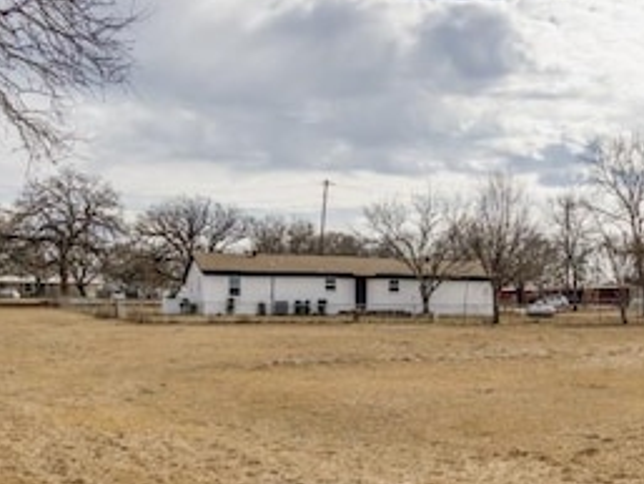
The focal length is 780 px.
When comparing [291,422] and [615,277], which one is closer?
[291,422]

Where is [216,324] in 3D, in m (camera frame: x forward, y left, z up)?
(40.82, 5.29, -4.42)

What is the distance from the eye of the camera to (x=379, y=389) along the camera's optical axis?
1684cm

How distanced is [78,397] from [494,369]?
11.1m

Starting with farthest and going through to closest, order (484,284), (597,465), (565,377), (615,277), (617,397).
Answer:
(615,277) → (484,284) → (565,377) → (617,397) → (597,465)

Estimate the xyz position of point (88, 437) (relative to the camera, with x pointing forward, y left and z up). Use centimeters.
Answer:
(1129, 329, -283)

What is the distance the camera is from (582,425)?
1199cm

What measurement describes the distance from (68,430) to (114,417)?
128cm

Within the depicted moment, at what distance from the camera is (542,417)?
12.8 m

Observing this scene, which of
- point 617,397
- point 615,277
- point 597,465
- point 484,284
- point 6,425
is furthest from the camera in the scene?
point 615,277

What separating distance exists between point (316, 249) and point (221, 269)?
26.9m

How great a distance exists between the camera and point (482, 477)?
8.73 meters

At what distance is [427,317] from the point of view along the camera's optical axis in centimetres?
5037

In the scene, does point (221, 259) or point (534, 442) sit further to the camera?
point (221, 259)

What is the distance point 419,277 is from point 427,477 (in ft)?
150

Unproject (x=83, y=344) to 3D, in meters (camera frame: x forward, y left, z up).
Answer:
(27.64, 8.04, -3.67)

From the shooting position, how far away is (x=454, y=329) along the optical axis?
38621mm

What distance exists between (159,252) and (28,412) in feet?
186

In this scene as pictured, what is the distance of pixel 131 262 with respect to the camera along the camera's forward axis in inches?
2692

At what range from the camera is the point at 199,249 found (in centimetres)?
7038

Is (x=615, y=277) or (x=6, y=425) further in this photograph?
(x=615, y=277)

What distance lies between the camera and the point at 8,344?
2694 cm

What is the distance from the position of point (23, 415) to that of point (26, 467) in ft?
12.9
